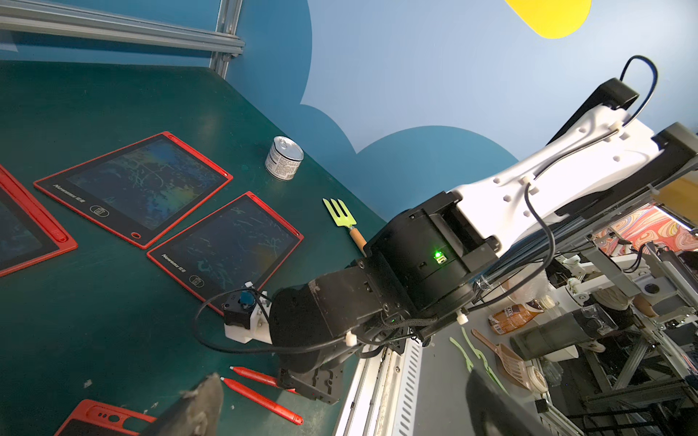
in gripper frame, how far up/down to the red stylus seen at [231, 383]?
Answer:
down by 0.193 meters
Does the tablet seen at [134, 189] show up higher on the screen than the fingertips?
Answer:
yes
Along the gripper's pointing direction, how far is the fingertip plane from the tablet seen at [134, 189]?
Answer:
0.291 meters
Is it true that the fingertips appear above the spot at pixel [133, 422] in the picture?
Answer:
yes
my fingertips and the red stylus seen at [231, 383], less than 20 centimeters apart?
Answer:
no
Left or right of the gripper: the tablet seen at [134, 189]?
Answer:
left
